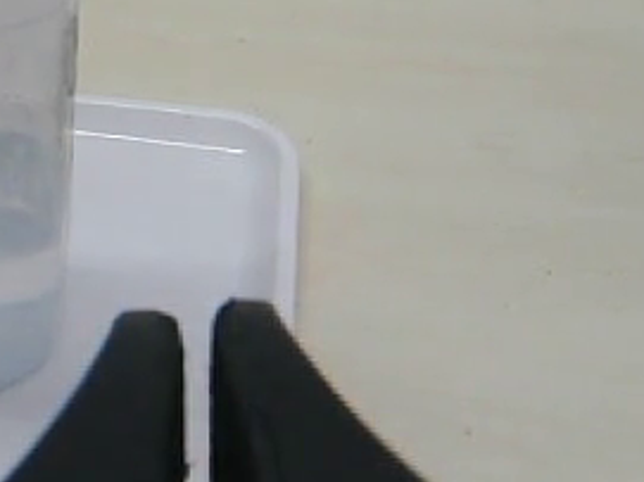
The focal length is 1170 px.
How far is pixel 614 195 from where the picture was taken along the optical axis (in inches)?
20.38

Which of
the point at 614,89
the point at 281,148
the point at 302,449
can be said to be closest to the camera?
the point at 302,449

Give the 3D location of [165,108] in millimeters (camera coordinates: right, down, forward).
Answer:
(-66, -57, 496)

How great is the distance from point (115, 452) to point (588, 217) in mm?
435

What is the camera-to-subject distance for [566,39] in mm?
624

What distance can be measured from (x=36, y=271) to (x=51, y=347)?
0.04 metres

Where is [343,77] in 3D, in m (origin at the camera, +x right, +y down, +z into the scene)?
(0.011, -0.078, 0.562)

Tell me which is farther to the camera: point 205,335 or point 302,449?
point 205,335

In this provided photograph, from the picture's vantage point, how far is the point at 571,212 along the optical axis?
50.4cm

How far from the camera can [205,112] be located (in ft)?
1.63

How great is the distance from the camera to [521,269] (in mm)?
469

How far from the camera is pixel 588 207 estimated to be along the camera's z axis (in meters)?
0.51

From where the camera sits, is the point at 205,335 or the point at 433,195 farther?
the point at 433,195

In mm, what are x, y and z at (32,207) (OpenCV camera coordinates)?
(-83, -9, 333)

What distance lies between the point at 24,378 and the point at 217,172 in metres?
0.14

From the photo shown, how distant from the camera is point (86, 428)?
0.09m

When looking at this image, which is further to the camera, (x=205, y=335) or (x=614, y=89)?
(x=614, y=89)

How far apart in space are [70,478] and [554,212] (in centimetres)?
43.6

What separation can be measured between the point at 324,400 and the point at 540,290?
374 millimetres

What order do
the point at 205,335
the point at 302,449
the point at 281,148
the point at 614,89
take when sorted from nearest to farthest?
the point at 302,449 → the point at 205,335 → the point at 281,148 → the point at 614,89

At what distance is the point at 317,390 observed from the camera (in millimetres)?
98

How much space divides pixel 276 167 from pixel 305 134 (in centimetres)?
4.3

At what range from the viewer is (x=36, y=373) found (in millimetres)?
385
